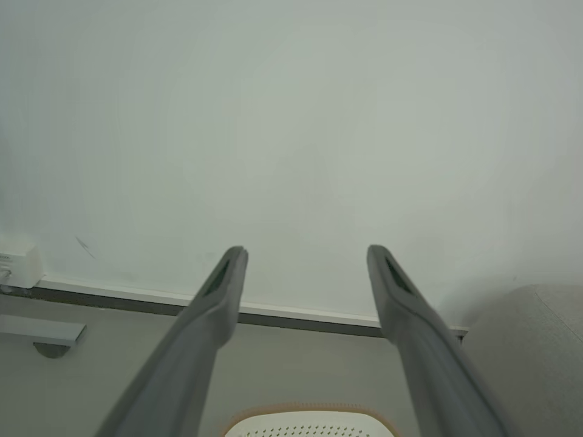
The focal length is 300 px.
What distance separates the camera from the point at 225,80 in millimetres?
501

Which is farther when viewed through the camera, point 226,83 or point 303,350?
point 303,350

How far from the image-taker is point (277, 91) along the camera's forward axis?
20.09 inches

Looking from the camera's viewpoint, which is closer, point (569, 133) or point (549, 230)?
point (569, 133)

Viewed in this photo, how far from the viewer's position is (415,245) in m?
0.67

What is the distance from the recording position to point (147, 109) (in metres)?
0.52

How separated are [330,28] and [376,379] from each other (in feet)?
2.42

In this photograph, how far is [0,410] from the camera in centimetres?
48.2

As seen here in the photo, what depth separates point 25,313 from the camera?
654 mm

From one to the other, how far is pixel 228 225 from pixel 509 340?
0.61 metres

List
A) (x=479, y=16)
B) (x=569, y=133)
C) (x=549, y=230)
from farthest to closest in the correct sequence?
(x=549, y=230) > (x=569, y=133) > (x=479, y=16)

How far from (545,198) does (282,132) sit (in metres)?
0.59

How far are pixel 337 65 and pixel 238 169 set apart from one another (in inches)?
9.84

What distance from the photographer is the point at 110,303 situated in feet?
2.32

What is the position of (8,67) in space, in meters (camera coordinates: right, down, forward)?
(-0.463, -0.249, 0.479)

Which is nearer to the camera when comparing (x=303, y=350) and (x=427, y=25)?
(x=427, y=25)

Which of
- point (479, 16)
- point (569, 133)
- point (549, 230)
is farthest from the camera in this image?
point (549, 230)

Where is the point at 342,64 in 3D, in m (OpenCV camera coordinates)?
(0.084, -0.255, 0.494)

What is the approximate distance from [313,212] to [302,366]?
36.8cm

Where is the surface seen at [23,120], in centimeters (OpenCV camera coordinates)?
(-47.1, -17.3, 51.8)

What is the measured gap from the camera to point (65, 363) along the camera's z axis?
581mm

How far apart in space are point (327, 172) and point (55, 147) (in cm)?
50.3

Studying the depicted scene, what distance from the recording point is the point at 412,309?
2.87 inches
